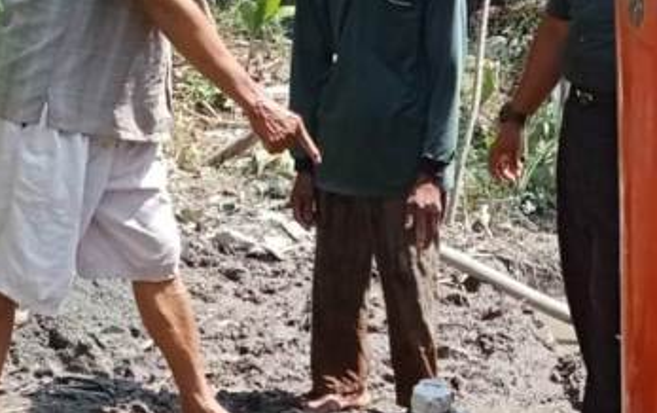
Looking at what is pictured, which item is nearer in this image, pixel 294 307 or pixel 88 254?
pixel 88 254

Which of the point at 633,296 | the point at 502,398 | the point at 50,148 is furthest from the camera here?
the point at 502,398

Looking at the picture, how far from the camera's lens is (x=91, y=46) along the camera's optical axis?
3.55 metres

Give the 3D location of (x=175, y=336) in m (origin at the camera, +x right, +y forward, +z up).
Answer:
(-0.37, 3.91, -0.31)

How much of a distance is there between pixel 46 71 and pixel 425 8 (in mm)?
978

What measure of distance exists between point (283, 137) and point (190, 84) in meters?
3.70

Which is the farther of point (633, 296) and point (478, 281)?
point (478, 281)

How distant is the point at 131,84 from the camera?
11.9ft

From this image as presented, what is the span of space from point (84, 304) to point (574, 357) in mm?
1490

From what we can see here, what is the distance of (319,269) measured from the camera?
430 centimetres

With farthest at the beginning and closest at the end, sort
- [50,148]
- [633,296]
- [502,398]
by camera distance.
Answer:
[502,398], [50,148], [633,296]

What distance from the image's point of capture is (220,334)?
16.1 feet

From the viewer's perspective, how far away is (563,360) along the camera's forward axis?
194 inches

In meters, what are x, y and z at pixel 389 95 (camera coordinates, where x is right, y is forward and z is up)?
(0.15, 4.01, 0.27)

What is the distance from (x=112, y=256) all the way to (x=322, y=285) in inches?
27.5

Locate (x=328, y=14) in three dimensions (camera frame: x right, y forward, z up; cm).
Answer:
(0, 415, 49)

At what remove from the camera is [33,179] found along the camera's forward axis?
3556 mm

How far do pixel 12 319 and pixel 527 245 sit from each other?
259cm

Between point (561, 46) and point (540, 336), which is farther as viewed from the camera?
point (540, 336)

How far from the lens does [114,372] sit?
15.0 feet

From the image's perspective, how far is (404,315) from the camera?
4.19 meters

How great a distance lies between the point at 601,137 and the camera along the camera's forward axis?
356 cm

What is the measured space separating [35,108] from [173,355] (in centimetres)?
75
